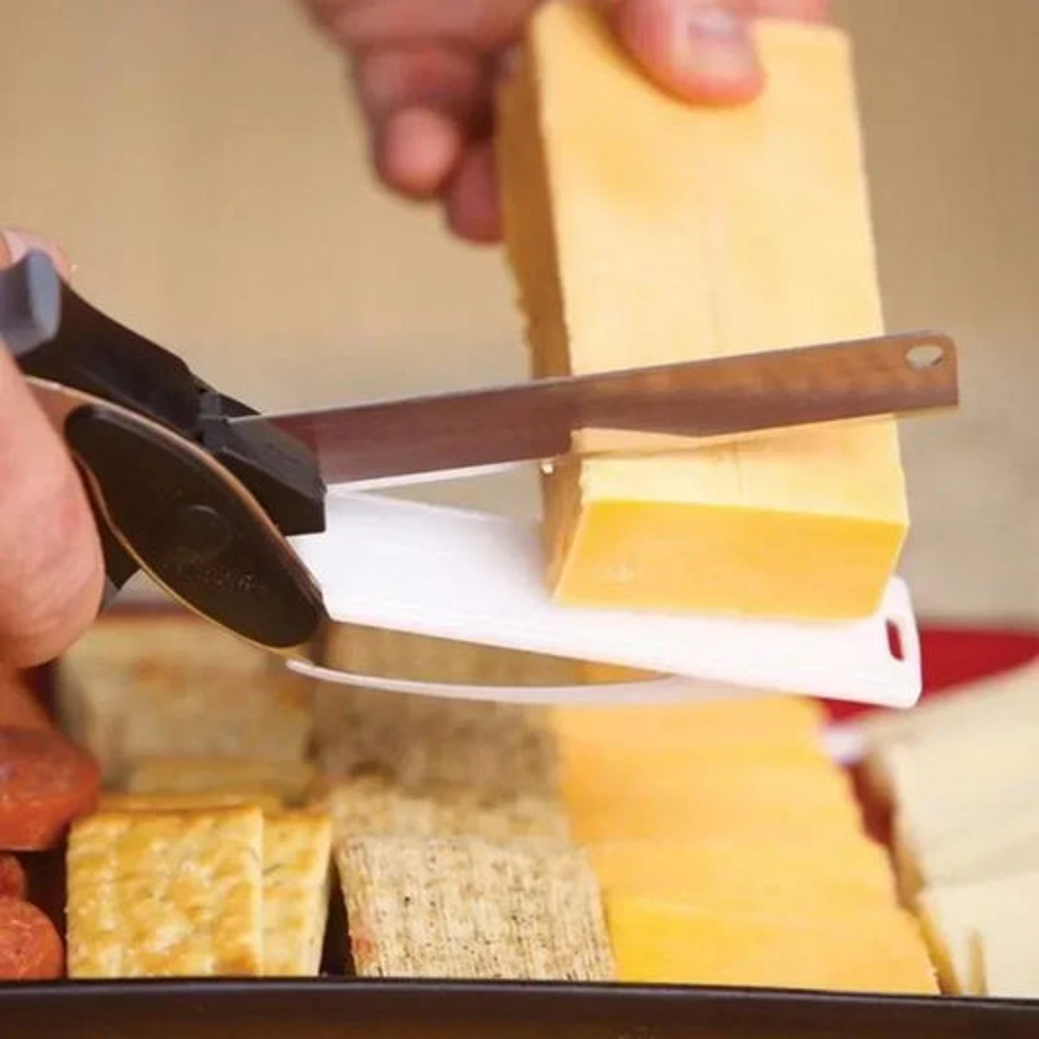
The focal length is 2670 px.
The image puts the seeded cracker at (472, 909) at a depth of four hundred forty-eight millimetres.
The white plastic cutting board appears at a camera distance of four hundred thirty-one millimetres.
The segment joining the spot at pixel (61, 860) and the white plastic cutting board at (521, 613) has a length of ninety-three millimetres.
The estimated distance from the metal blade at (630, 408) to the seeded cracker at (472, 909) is ninety-four millimetres.
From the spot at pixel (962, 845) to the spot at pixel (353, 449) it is one hundred sixty-five millimetres.
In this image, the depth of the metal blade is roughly four hundred nine millimetres.
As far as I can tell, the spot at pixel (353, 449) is four hundred ten millimetres from the camera.
